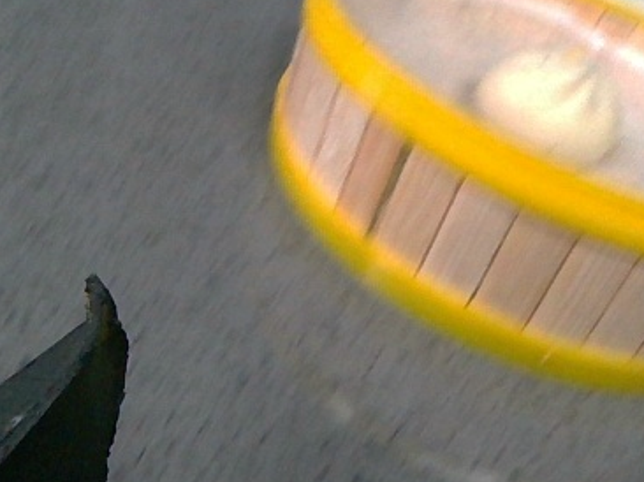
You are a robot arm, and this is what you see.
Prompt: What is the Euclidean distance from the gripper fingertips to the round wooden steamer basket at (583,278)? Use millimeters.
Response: 111 mm

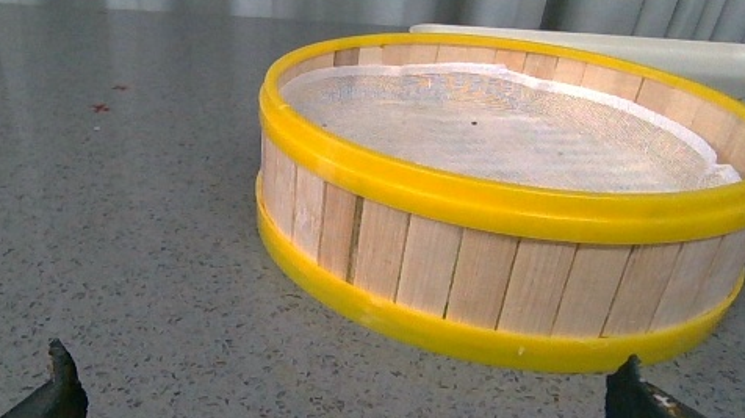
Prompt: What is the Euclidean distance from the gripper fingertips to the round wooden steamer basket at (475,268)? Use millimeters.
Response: 117 mm

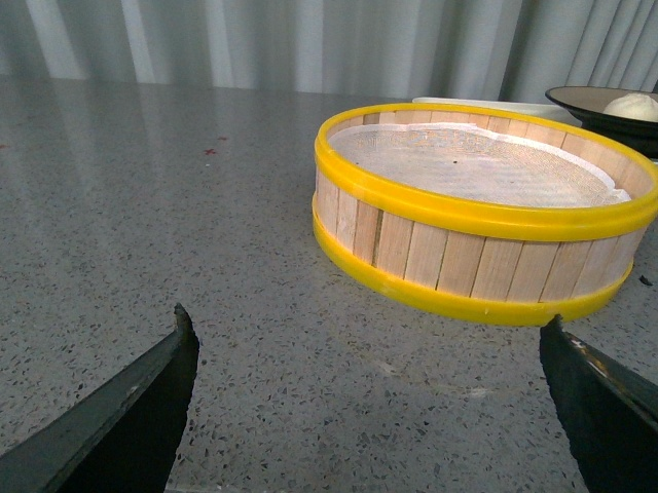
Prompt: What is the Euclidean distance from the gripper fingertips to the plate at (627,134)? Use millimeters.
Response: 413 mm

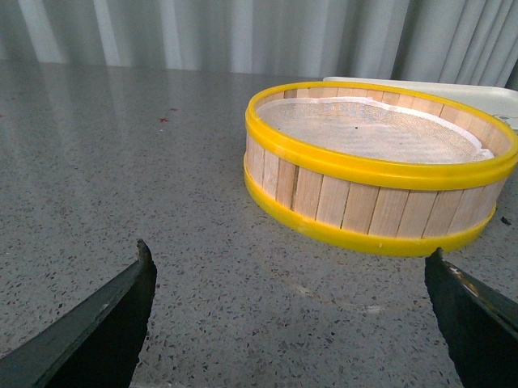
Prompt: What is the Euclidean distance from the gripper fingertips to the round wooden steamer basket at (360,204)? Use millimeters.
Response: 118 mm

